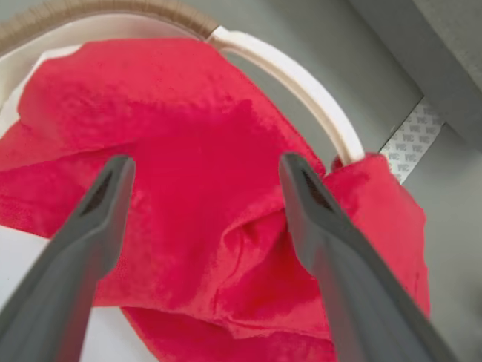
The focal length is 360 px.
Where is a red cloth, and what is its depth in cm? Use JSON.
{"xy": [150, 99], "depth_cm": 15.3}
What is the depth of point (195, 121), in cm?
15.7
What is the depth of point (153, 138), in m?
0.159
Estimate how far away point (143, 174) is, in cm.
15.6
